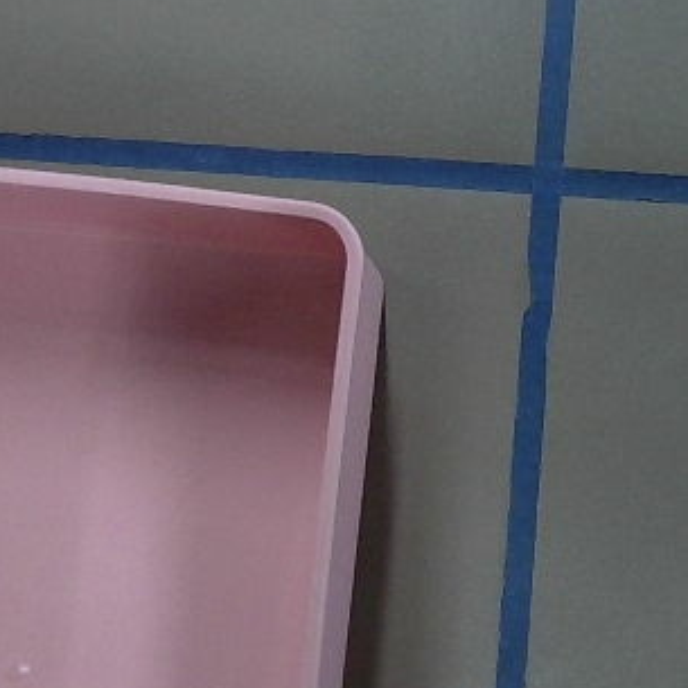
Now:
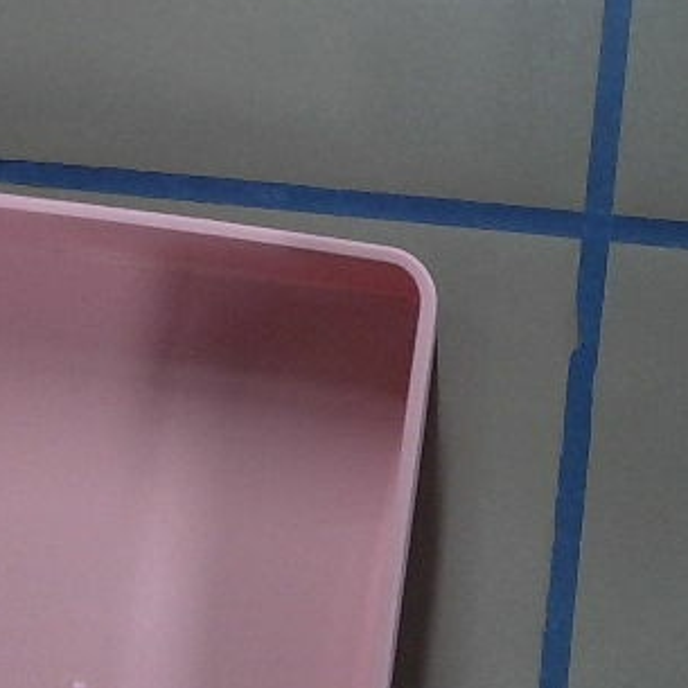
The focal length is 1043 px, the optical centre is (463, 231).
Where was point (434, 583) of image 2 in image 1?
[386, 557]
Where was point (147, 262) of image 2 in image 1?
[82, 230]
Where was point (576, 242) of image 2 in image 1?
[525, 197]
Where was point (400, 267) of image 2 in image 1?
[325, 223]
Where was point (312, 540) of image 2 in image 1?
[258, 516]
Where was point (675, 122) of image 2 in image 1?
[627, 70]
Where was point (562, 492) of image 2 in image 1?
[518, 460]
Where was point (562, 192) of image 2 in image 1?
[510, 147]
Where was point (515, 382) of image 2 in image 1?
[466, 346]
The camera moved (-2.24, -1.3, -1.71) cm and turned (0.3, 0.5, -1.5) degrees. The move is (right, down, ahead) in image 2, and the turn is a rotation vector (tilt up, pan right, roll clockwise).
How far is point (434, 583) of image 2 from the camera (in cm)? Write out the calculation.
In image 1: (386, 557)
Lens distortion: small
Corrected for the turn = (386, 557) rotated by (-0.3, -0.5, 1.5) degrees = (368, 561)
Disparity in x = 368 − 434 = -66 px
Pixels from centre = 368 − 463 = -95 px
Depth = (focal length × move right − pixels from centre × move ahead) / disparity = (1043 × (-2.24) − (-95) × (-1.71)) / (-66) = (-2336.32 − 162.45) / (-66) = -2498.77 / (-66) = 37.9 cm
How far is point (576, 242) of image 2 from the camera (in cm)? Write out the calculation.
In image 1: (525, 197)
Lens distortion: small
Corrected for the turn = (525, 197) rotated by (-0.3, -0.5, 1.5) degrees = (517, 204)
Disparity in x = 517 − 576 = -59 px
Pixels from centre = 517 − 463 = 54 px
Depth = (focal length × move right − pixels from centre × move ahead) / disparity = (1043 × (-2.24) − 54 × (-1.71)) / (-59) = (-2336.32 − (-92.34)) / (-59) = -2243.98 / (-59) = 38.0 cm
